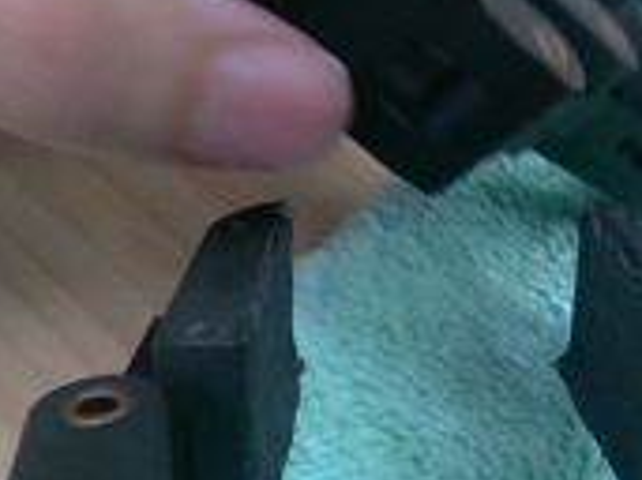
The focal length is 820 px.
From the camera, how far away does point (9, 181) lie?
16.3 cm

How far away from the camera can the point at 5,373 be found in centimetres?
14.1

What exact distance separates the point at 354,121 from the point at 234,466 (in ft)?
0.121

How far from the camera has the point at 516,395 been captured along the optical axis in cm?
10.2

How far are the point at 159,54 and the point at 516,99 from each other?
1.40 inches

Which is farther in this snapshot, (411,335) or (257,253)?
(411,335)

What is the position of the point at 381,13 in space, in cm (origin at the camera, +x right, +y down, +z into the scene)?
(0.6, -2.2, 7.8)

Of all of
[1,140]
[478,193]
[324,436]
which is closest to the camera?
[324,436]

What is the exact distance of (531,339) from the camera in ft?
0.355

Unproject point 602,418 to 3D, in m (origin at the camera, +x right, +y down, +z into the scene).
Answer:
(0.031, 0.020, 0.089)

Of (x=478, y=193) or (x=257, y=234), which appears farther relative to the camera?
(x=478, y=193)

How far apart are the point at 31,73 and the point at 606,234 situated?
0.061 meters

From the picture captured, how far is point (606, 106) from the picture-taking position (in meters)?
0.107

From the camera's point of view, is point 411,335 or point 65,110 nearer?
point 65,110

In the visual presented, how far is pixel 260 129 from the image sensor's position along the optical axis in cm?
8.0

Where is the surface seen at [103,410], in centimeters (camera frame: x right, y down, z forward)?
(-1.8, 1.4, 7.0)

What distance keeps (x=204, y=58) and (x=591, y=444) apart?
2.49 inches

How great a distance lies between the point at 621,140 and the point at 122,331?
87 millimetres

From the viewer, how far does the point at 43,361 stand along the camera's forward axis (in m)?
0.141

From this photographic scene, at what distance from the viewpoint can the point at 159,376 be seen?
0.235ft

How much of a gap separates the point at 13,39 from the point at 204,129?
0.061 ft

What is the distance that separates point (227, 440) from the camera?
7.3cm

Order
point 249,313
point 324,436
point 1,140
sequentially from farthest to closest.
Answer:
point 1,140, point 324,436, point 249,313
